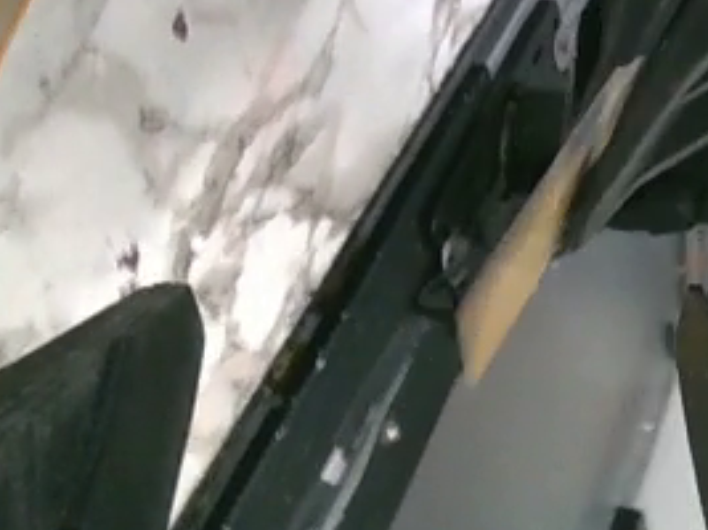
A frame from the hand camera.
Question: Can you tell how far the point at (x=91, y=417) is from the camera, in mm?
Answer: around 113 millimetres

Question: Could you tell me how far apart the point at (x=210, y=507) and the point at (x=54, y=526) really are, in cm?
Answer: around 31.4 centimetres

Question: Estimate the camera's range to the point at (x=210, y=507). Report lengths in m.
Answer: around 0.412 metres

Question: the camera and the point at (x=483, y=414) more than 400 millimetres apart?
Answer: yes

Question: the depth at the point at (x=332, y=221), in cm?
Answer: around 45.5 centimetres

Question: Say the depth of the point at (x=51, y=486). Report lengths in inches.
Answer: around 4.1 inches

